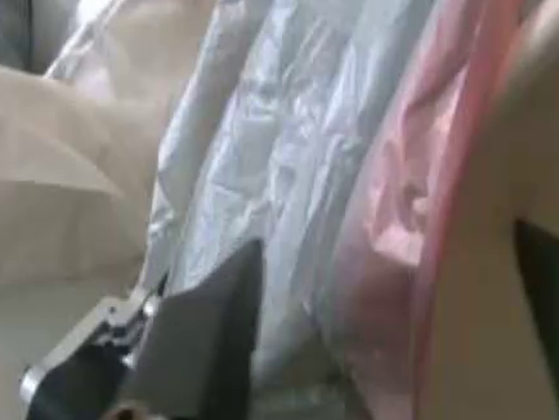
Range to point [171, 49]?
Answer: 24.9 in
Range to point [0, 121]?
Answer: 15.3 in
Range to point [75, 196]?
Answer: 16.5 in
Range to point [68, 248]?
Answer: 17.2 in
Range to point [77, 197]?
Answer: 16.6 in
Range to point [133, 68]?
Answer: 23.9 in
